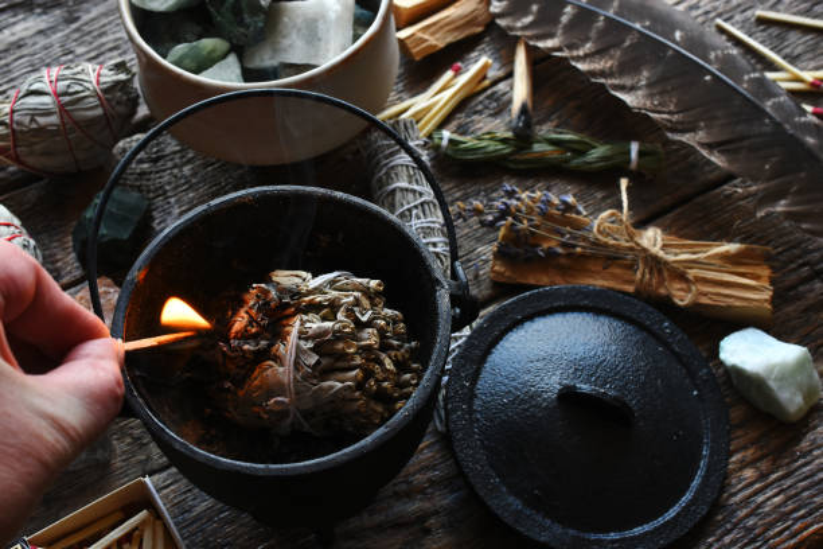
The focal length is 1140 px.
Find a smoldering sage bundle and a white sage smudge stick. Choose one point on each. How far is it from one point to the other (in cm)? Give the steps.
Smoldering sage bundle: at (316, 357), depth ≈ 39.0 cm
White sage smudge stick: at (405, 189), depth ≈ 49.5 cm
Offset in the image plane ≈ 7.2 cm
Depth offset = 49.5 − 39.0 = 10.5 cm
Total distance = √(offset in the image plane² + depth offset²) = √(7.2² + 10.5²) = 12.7 cm
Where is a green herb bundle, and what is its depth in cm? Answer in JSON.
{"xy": [550, 151], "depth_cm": 51.9}
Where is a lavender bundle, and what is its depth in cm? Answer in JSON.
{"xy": [623, 254], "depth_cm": 49.0}
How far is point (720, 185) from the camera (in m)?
0.515
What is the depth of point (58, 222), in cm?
50.7
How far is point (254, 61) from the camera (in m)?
0.483
